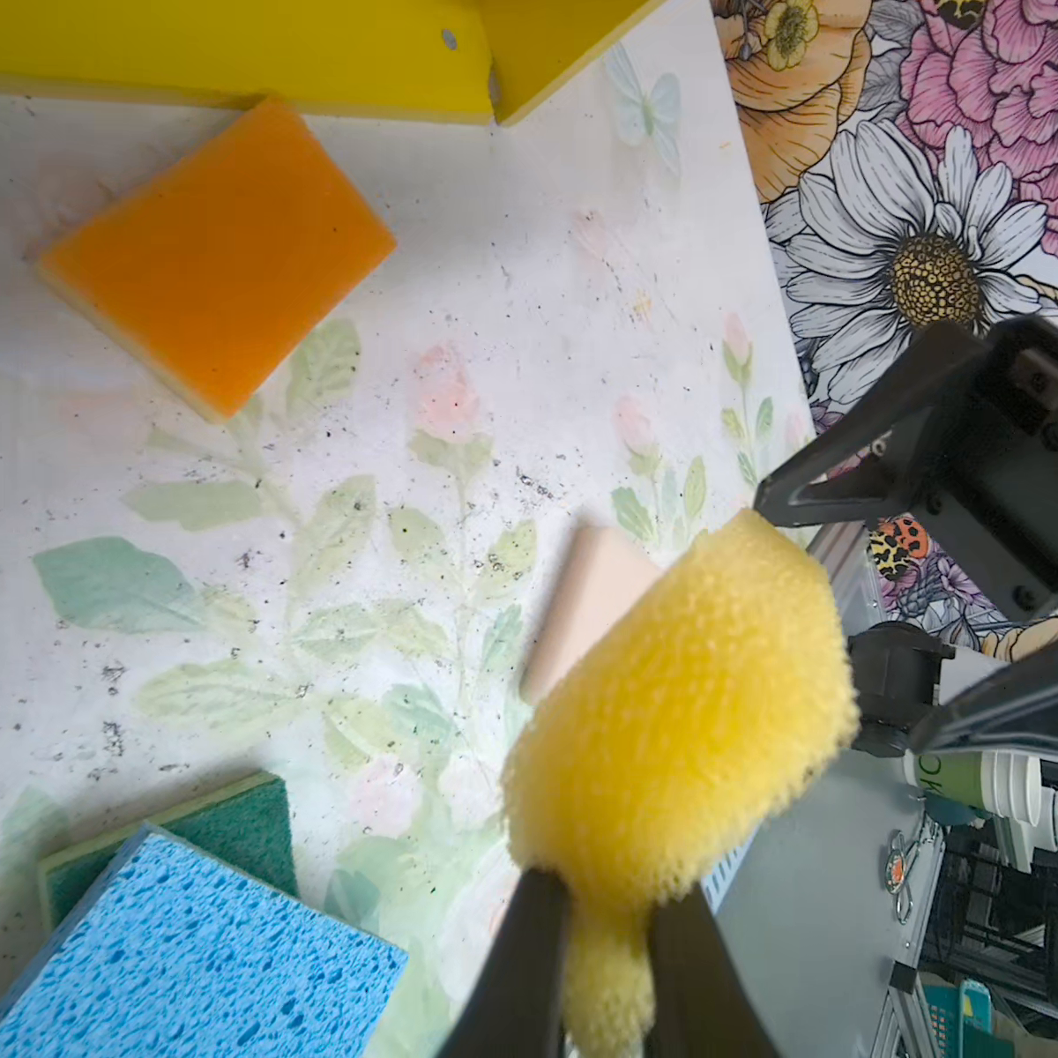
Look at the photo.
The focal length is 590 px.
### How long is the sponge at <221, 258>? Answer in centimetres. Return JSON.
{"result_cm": 11.5}

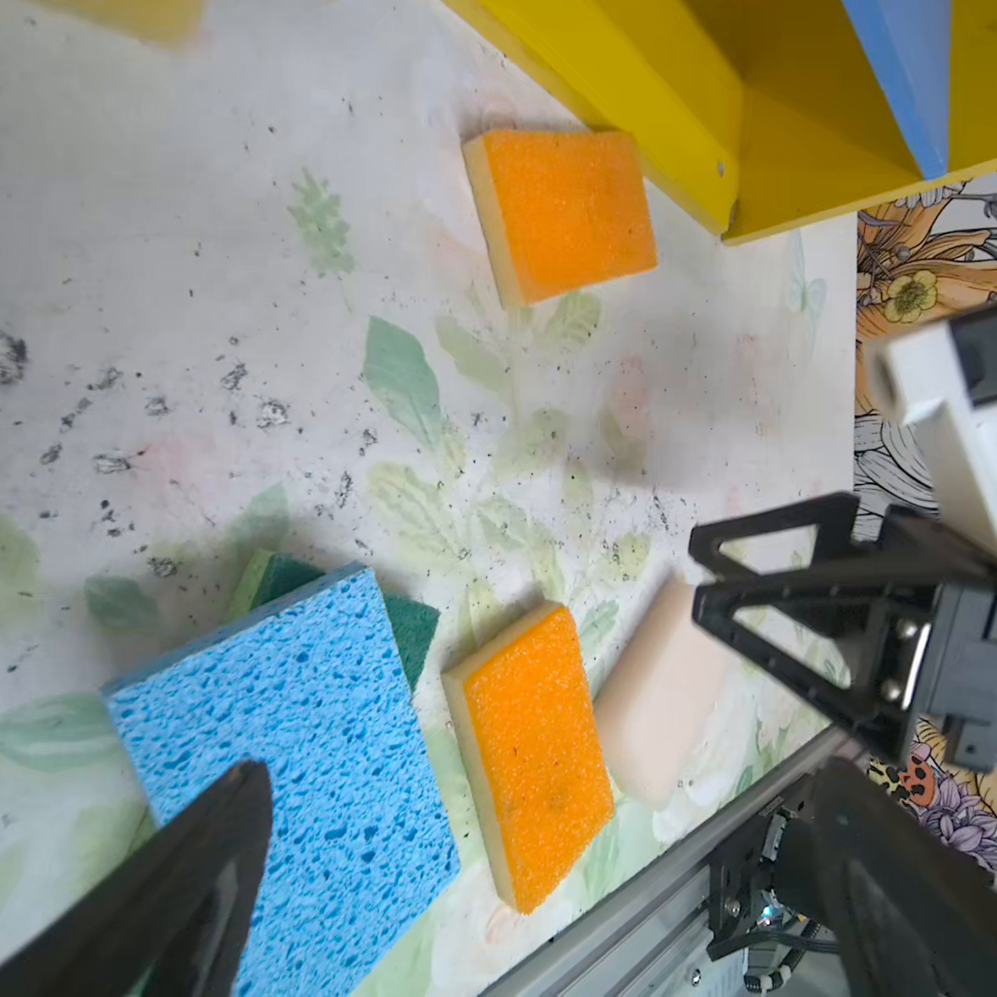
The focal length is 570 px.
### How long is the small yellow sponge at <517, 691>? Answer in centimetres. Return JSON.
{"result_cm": 11.9}

